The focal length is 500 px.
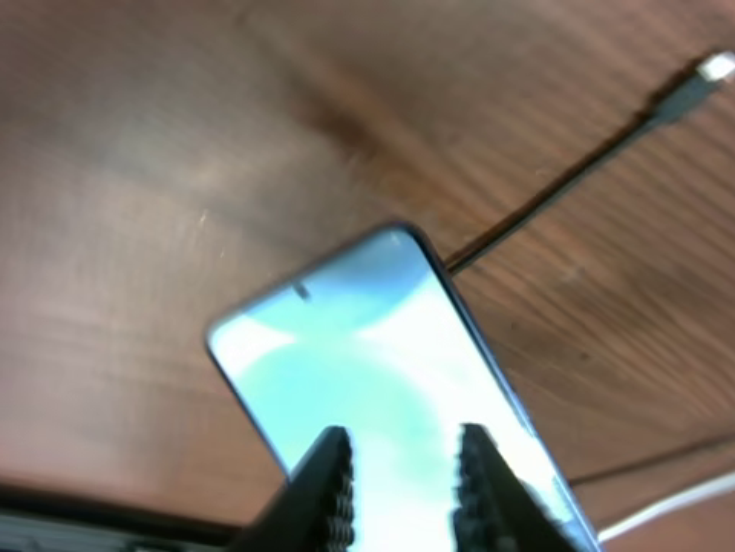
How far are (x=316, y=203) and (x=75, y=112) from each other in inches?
3.51

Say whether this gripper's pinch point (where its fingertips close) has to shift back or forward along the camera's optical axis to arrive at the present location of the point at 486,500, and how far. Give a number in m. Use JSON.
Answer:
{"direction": "back", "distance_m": 0.026}

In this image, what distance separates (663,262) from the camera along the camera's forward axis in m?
0.237

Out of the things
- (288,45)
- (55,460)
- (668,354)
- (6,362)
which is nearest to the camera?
(288,45)

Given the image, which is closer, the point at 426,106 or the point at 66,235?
the point at 426,106

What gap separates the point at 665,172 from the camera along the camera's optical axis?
20.1 cm

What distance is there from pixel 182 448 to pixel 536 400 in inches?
9.20

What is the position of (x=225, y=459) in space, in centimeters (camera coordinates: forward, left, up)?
(34.4, 9.6, -12.5)

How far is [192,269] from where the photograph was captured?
22.6 centimetres

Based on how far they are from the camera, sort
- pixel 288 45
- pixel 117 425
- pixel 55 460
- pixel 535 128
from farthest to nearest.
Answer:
pixel 55 460, pixel 117 425, pixel 535 128, pixel 288 45

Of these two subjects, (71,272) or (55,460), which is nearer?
(71,272)

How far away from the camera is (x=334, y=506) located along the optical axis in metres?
0.072

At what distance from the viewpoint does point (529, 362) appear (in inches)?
11.31

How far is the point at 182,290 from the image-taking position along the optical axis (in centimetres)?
23.5

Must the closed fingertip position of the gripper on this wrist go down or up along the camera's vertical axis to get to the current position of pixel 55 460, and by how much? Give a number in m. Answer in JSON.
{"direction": "down", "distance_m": 0.088}

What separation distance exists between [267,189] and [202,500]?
29.3cm

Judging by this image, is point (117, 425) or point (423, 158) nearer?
point (423, 158)

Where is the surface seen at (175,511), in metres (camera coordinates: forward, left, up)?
(0.397, 0.151, -0.186)

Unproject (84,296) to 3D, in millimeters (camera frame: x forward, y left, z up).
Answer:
(235, 131, -10)

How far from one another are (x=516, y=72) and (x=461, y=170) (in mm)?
42

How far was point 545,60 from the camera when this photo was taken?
6.62 inches

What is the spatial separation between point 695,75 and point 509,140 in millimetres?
68

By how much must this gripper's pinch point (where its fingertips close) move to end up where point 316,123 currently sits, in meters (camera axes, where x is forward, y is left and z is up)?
(0.086, 0.022, 0.089)

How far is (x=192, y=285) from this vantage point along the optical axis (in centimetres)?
23.4

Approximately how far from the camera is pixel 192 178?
19.5cm

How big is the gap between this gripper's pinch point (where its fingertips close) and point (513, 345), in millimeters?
196

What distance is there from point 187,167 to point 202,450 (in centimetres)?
21.6
